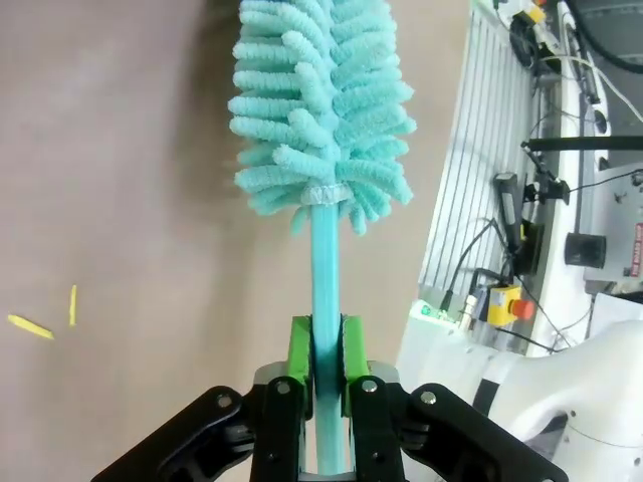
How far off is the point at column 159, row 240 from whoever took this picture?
20.1 cm.
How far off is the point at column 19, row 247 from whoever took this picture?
15.1 cm.
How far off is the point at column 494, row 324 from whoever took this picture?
68.2 cm.
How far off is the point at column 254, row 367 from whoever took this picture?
24.7 cm.
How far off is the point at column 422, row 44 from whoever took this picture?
31.9 cm.
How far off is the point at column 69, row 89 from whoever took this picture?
15.7 cm.
